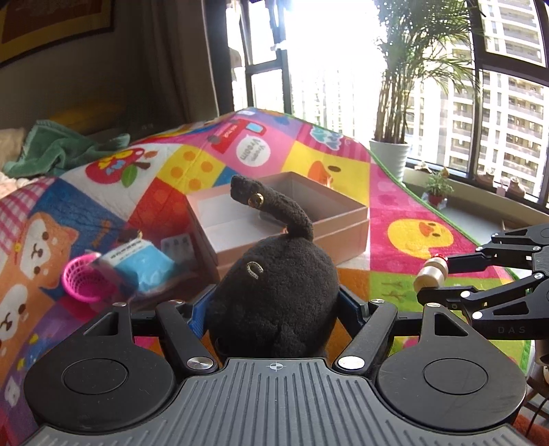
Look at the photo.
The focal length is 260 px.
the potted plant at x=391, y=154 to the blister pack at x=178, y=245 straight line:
165.3 cm.
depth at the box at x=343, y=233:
30.4 cm.
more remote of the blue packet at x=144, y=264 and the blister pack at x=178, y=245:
The blister pack.
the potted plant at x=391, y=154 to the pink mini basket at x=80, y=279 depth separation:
133.8 cm.
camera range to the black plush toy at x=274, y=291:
11.1 cm.
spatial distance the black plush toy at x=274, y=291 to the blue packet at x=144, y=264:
20.9 cm.
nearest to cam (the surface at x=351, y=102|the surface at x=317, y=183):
The surface at x=317, y=183.
